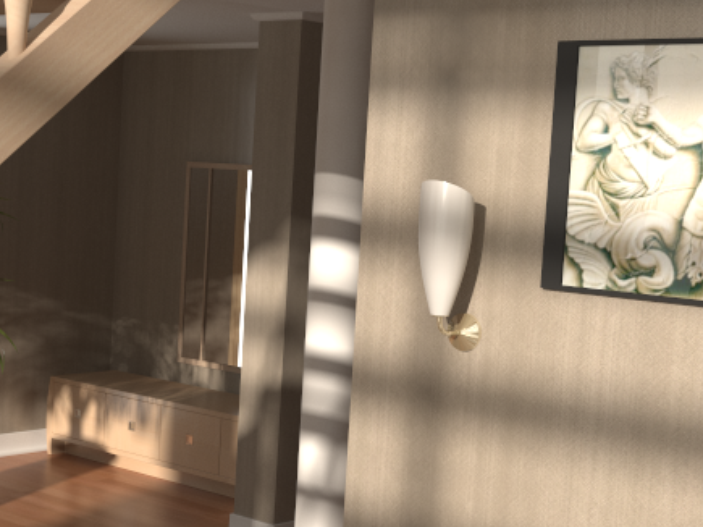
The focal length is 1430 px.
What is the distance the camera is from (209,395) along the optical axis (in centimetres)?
785

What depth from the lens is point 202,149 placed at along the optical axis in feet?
26.8

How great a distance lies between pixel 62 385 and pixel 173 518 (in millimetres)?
1543

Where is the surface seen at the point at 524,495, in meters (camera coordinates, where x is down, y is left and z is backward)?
(0.47, -0.35, -2.94)

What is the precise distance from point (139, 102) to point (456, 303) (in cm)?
576

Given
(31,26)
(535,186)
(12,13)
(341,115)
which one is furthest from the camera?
(31,26)

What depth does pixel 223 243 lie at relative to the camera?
26.5 feet

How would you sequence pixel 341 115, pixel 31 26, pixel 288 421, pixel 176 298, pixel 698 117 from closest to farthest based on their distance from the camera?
pixel 698 117 < pixel 341 115 < pixel 288 421 < pixel 31 26 < pixel 176 298

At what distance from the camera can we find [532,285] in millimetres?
2922

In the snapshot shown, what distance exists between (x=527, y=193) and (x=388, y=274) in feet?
1.28

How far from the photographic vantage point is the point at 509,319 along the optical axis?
296 cm

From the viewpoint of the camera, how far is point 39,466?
786 centimetres

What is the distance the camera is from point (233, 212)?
316 inches

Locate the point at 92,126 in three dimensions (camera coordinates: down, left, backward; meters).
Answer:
(-0.81, 1.53, -8.44)

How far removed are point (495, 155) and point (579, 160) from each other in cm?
20

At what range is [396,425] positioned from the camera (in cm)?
314

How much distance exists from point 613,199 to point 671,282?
198mm

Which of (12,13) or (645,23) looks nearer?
(12,13)

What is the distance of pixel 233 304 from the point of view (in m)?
8.02

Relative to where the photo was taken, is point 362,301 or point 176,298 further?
point 176,298

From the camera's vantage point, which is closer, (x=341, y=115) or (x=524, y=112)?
(x=524, y=112)

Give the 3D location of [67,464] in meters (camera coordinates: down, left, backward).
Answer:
(1.13, 1.60, -7.95)

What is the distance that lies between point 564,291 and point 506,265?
5.7 inches
